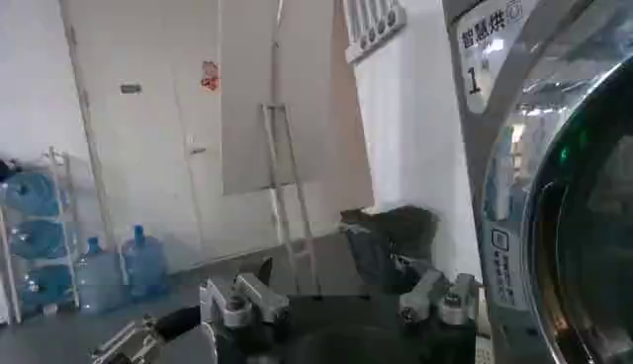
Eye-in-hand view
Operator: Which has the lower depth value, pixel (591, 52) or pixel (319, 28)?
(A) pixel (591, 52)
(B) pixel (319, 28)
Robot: A
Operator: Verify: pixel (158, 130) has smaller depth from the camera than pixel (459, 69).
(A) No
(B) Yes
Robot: A
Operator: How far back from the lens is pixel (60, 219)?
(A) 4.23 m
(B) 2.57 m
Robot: B
